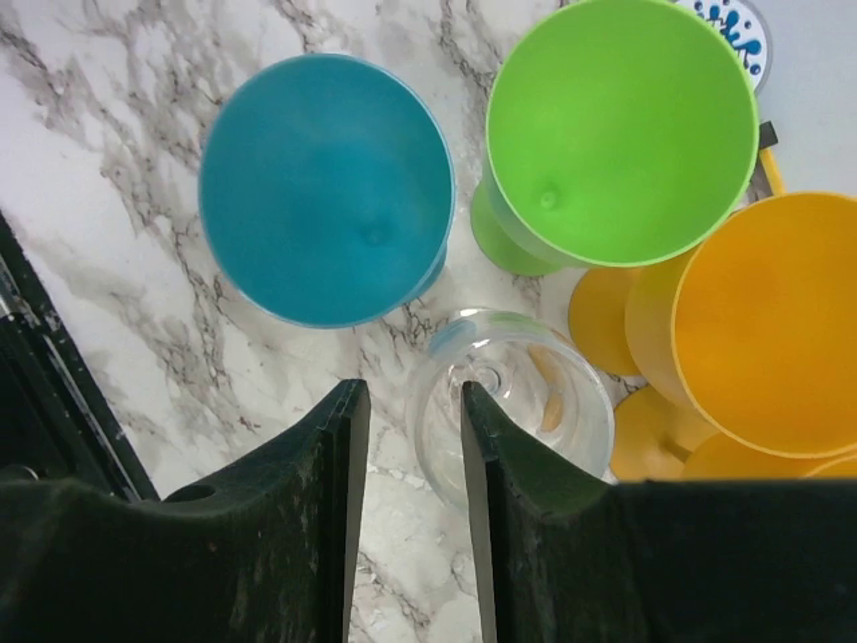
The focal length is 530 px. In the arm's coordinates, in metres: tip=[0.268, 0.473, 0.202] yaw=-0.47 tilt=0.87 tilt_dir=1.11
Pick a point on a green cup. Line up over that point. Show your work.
Green cup: pixel (623, 119)
Spot straight below the gripper: (428, 356)
Error right in the picture ≈ 0.083 m
Error up in the picture ≈ 0.102 m
Picture right, in the arm's axes = (cos(yaw), sin(yaw)) = (cos(-0.47), sin(-0.47)) = (0.892, -0.453)
Picture up, in the arm's axes = (-sin(yaw), cos(yaw)) = (0.453, 0.892)
Move = error right × picture right + error up × picture up = 0.083 × (0.892, -0.453) + 0.102 × (0.453, 0.892) = (0.120, 0.053) m
New position = tip + move = (0.268, 0.473) + (0.120, 0.053) = (0.388, 0.526) m
Length of the move = √(0.120² + 0.053²) = 0.131 m
Lined up to begin with (within 0.02 m)? 0.131 ≥ 0.02, so no
